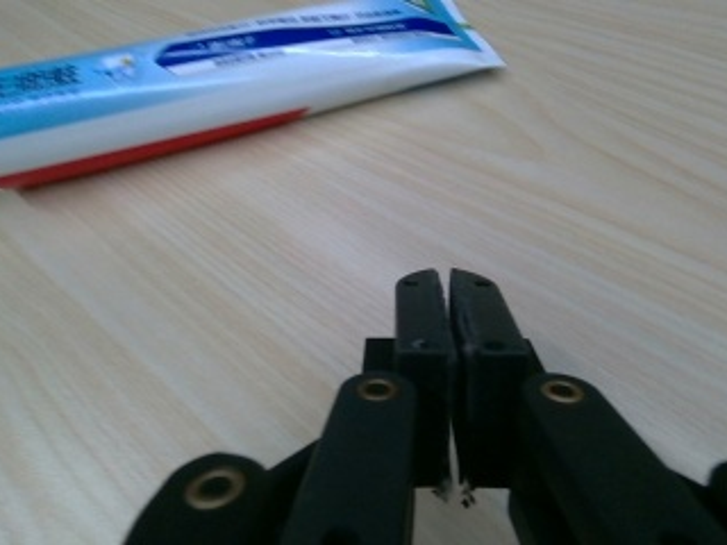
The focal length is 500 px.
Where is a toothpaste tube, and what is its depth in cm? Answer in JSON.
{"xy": [44, 121], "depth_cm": 15.5}
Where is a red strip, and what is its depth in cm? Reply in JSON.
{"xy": [96, 164], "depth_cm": 17.1}
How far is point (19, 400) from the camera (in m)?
0.135
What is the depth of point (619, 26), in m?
0.204
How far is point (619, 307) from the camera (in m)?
0.136
